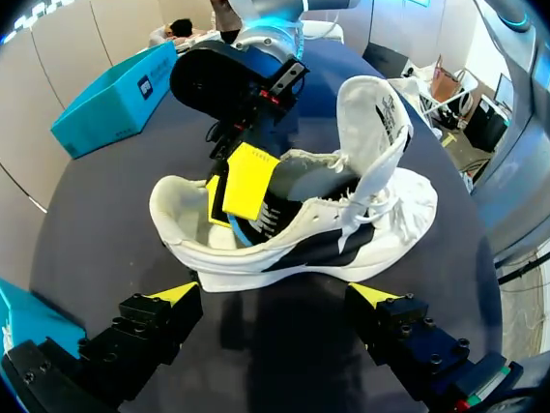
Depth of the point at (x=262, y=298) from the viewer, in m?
0.194 meters
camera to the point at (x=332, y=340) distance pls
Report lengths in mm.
165 millimeters
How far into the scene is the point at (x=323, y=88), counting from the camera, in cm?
40.4 centimeters
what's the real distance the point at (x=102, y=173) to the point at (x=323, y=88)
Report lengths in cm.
52.2 centimeters
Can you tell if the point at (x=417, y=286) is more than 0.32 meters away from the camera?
No
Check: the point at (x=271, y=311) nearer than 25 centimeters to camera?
Yes
